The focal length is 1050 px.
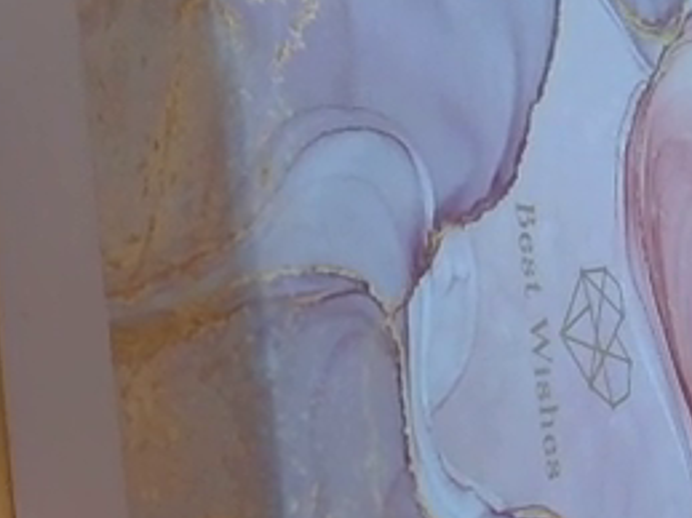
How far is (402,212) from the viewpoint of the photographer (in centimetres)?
14.9

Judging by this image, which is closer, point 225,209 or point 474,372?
point 225,209

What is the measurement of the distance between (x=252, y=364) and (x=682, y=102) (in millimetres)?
125

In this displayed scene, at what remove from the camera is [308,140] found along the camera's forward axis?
13.8cm

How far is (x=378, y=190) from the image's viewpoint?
0.478 feet

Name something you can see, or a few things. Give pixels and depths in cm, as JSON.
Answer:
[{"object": "gift box", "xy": [396, 377], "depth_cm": 14.1}]

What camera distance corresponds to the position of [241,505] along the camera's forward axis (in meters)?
0.125

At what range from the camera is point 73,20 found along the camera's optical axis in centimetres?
15.7

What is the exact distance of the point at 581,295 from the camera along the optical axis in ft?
0.584

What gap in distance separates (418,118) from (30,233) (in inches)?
2.52

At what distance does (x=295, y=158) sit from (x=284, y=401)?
31 millimetres

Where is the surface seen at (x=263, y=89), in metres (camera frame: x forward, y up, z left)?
(0.134, 0.021, 0.010)

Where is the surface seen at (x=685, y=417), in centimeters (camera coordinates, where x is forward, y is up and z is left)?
(19.6, -3.0, -6.4)

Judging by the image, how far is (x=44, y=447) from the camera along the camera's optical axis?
163 millimetres

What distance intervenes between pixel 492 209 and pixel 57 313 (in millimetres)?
69

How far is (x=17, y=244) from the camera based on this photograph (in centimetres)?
17.0

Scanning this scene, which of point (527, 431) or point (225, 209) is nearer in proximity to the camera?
point (225, 209)
